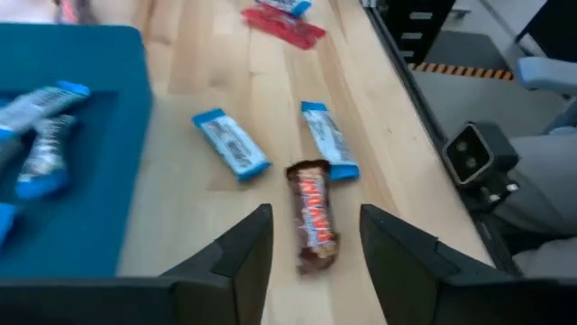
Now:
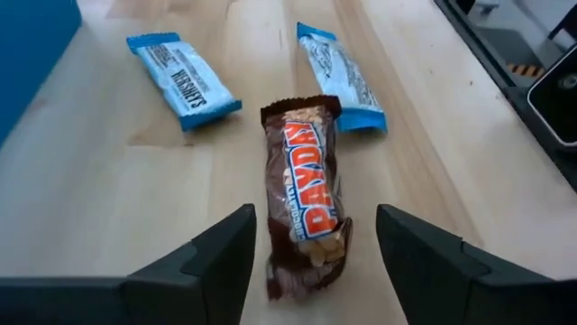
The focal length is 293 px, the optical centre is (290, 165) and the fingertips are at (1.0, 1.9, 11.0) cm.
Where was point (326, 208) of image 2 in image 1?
[327, 229]
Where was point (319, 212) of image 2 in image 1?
[323, 232]
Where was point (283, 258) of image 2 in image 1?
[305, 255]
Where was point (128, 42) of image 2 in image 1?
[193, 120]
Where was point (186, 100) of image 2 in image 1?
[237, 162]
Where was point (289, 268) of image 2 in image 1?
[308, 259]
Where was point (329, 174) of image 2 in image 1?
[327, 210]
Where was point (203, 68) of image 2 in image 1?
[244, 137]
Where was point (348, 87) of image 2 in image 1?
[335, 149]
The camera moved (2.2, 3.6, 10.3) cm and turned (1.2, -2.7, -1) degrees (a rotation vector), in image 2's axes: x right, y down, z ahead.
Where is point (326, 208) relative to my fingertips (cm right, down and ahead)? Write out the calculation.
Match in image 1: (327, 229)
Lens distortion: small
Without the rotation = (327, 229) rotated by (-1.2, 2.7, 1) degrees = (340, 237)
Parallax in y = 237 - 208 = 29 px
Pixels from centre = 237 - 165 = 72 px
Depth = (focal length * move down - pixels from centre * move ahead) / parallax = (293 * 3.6 - 72 * 10.3) / 29 = (1054.8 - 741.6) / 29 = 313.2 / 29 = 10.8 cm
Right of the camera = (x - centre x) * depth / focal length = (326 - 290) * 10.8 / 293 = 1.3 cm
Down from the camera = (y - centre y) * depth / focal length = (208 - 165) * 10.8 / 293 = 1.6 cm
From the fingertips = (right, down, depth) - fingertips = (1.3, 1.6, 10.8) - (1.0, 1.9, 11.0) = (0.3, -0.3, -0.2) cm
Between the fingers? yes
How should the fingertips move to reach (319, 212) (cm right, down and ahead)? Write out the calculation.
Match in image 1: (323, 232)
Lens distortion: small
Without the rotation = (323, 232) rotated by (-1.2, 2.7, 1) degrees = (336, 240)
Parallax in y = 240 - 212 = 28 px
Pixels from centre = 240 - 165 = 75 px
Depth = (focal length * move down - pixels from centre * move ahead) / parallax = (293 * 3.6 - 75 * 10.3) / 28 = (1054.8 - 772.5) / 28 = 282.3 / 28 = 10.1 cm
Right of the camera = (x - centre x) * depth / focal length = (319 - 290) * 10.1 / 293 = 1.0 cm
Down from the camera = (y - centre y) * depth / focal length = (212 - 165) * 10.1 / 293 = 1.6 cm
From the fingertips = (right, down, depth) - fingertips = (1.0, 1.6, 10.1) - (1.0, 1.9, 11.0) = (0.0, -0.3, -0.9) cm
Between the fingers? yes
